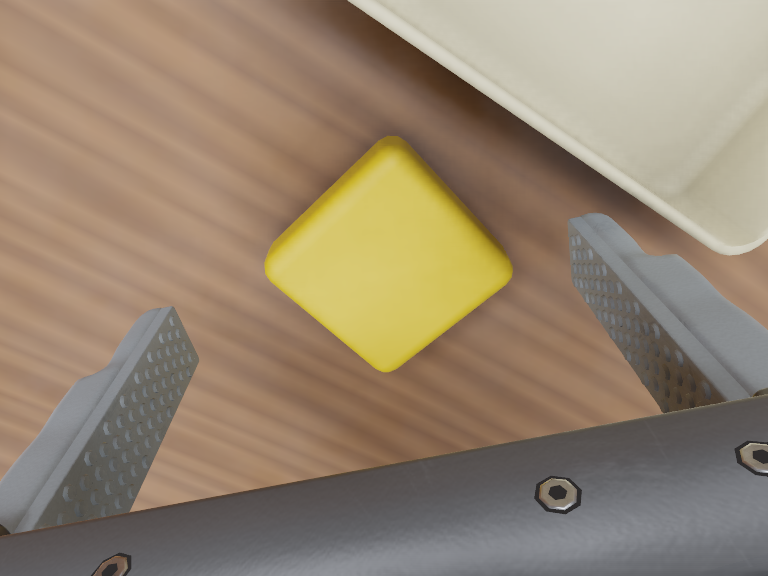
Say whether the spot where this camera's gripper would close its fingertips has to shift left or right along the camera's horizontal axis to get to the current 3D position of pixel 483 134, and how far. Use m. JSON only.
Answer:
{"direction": "right", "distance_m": 0.035}

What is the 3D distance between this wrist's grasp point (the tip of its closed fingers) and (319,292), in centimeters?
2.4

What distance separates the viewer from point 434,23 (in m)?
0.15

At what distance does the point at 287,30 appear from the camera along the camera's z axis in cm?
15.4

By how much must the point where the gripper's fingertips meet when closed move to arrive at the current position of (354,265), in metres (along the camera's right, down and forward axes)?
(-0.006, -0.008, 0.013)

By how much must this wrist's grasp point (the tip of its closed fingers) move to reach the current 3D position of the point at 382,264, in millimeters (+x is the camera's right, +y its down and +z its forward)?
(3, -9, 13)

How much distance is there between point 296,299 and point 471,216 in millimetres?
61

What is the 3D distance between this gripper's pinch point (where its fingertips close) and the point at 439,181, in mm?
40

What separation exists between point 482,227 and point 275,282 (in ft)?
0.22

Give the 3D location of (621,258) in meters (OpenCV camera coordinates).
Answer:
(0.052, -0.006, 0.119)

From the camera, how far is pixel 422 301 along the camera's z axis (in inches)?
6.79

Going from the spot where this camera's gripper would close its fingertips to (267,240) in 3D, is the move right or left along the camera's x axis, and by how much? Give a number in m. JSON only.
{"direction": "left", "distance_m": 0.037}

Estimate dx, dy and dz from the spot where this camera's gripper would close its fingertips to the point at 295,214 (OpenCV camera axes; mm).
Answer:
(-26, -26, 28)

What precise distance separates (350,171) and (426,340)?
6.1cm

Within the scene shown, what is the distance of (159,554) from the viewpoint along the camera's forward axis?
6.2cm

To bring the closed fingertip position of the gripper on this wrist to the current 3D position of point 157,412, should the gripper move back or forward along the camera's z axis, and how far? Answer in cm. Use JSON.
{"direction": "back", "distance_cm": 2.0}

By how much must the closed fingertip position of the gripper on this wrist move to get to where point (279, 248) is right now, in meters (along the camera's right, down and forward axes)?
(-0.029, -0.014, 0.014)

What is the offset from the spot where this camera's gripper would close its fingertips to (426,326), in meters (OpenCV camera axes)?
(0.017, 0.011, 0.024)

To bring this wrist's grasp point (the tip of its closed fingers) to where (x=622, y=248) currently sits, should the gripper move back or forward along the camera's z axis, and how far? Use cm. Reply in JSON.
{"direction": "back", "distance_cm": 3.0}

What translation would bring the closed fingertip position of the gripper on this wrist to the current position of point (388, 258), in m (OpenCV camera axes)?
(0.005, -0.010, 0.012)
